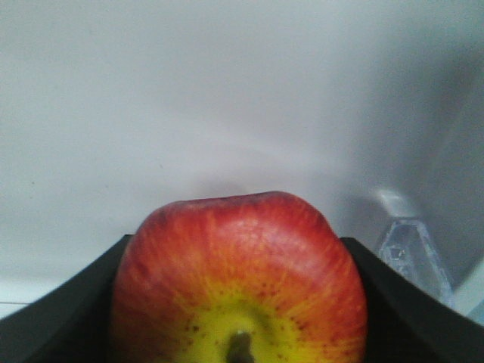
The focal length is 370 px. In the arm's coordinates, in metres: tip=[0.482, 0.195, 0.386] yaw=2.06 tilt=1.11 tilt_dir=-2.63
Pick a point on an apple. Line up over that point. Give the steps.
Apple: pixel (238, 280)
Where the gripper would land: (241, 261)
Error right in the picture ≈ 0.000 m
Error up in the picture ≈ -0.021 m
Picture right, in the arm's axes = (cos(yaw), sin(yaw)) = (cos(2.06), sin(2.06)) = (-0.470, 0.883)
Picture up, in the arm's axes = (-sin(yaw), cos(yaw)) = (-0.883, -0.470)
Move = error right × picture right + error up × picture up = 0.000 × (-0.470, 0.883) + (-0.021) × (-0.883, -0.470) = (0.019, 0.010) m
Target = tip + move = (0.482, 0.195) + (0.019, 0.010) = (0.501, 0.205) m
Distance to move = √(0.019² + 0.010²) = 0.021 m
Lined up already (within 0.02 m)? 0.021 ≥ 0.02, so no
